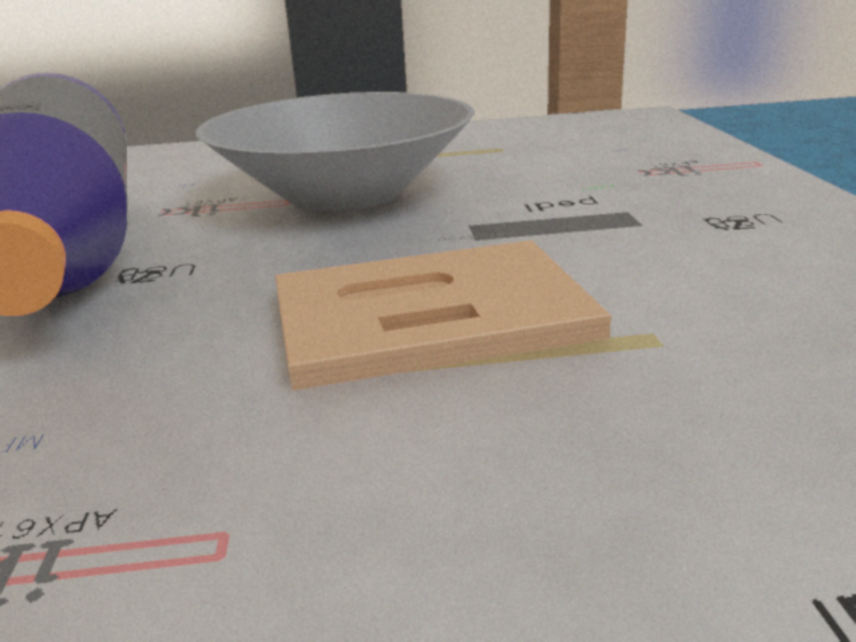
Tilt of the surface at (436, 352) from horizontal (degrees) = 90 degrees
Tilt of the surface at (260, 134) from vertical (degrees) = 45 degrees
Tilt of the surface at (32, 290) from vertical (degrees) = 0 degrees
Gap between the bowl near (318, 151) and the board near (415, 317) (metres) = 0.060 m
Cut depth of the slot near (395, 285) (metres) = 0.004 m
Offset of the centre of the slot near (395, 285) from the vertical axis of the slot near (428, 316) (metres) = 0.029 m
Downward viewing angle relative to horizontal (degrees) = 26 degrees
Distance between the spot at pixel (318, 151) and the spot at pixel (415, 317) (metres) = 0.109 m
